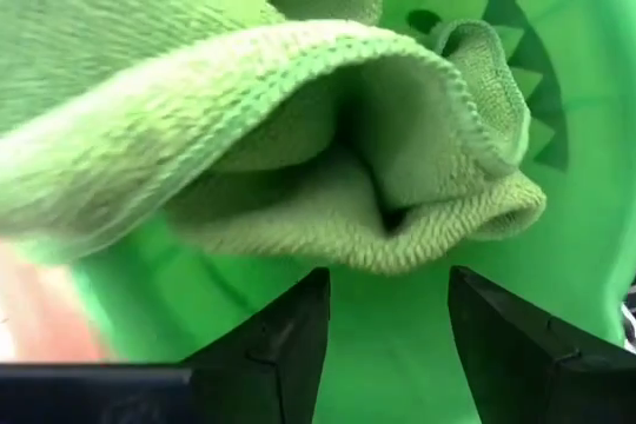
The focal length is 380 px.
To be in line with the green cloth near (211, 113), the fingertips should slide 35 mm left.
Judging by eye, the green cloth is 64 mm from the camera.
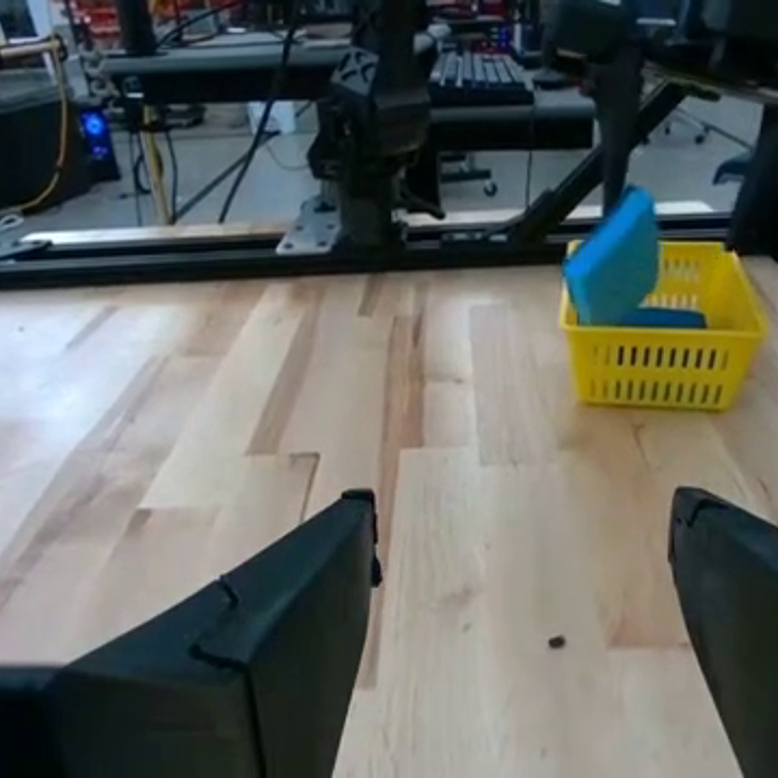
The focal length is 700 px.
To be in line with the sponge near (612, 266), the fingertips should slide 75 mm right.
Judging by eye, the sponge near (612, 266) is 400 mm from the camera.
